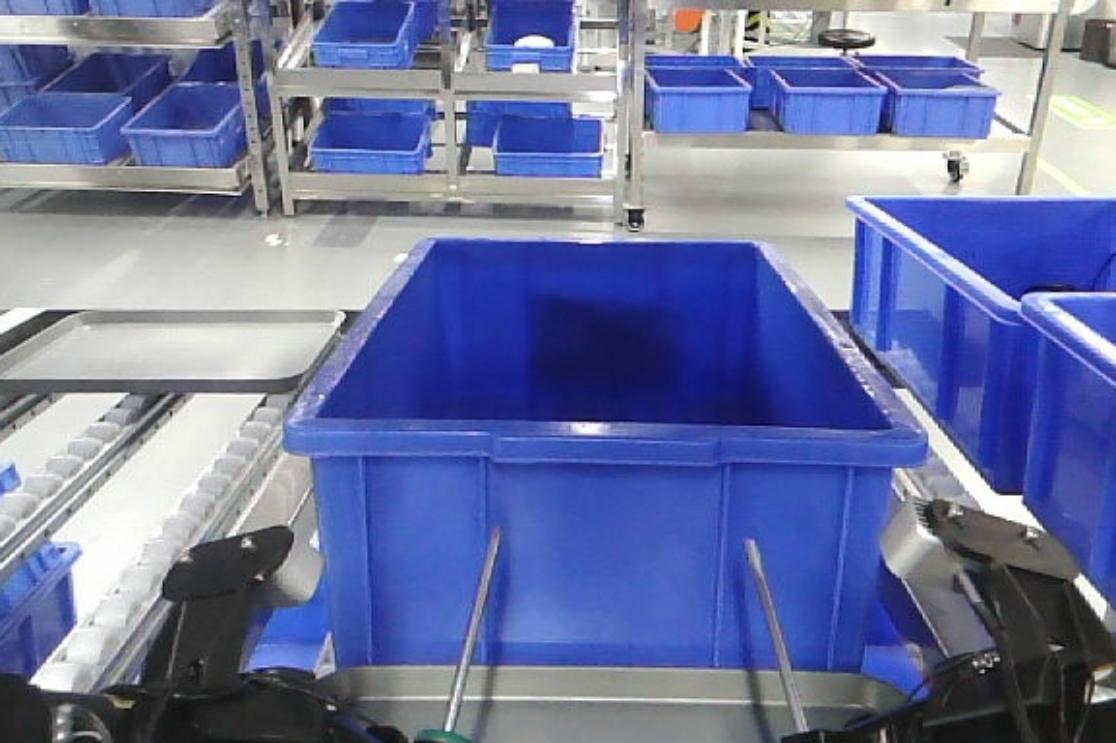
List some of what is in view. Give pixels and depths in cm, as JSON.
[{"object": "blue bin", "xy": [939, 300], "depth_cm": 92.8}]
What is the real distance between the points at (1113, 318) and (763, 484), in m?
0.374
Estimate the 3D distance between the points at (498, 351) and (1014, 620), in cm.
70.1
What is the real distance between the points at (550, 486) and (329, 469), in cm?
12.4
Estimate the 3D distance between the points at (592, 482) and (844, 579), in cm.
15.8
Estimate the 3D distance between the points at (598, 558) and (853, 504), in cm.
14.8
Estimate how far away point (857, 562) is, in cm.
55.0
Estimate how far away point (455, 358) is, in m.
0.987
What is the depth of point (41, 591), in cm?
132.2
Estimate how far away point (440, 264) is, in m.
0.950
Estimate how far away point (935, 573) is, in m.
0.349
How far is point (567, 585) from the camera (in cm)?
55.6
